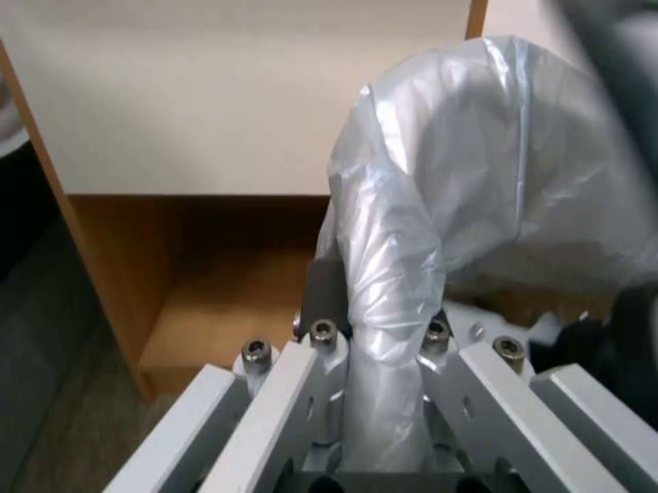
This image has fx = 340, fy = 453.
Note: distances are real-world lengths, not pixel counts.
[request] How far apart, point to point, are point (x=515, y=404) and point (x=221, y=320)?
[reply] 491mm
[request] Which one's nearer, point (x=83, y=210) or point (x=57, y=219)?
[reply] point (x=83, y=210)
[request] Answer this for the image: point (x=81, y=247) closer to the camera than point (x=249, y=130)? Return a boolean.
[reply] false
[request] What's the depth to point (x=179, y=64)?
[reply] 263mm
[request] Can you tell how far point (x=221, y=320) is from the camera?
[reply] 513mm
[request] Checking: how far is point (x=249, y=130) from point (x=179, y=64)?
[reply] 65mm
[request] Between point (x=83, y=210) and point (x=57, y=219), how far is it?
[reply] 194mm
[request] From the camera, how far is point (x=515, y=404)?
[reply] 70mm
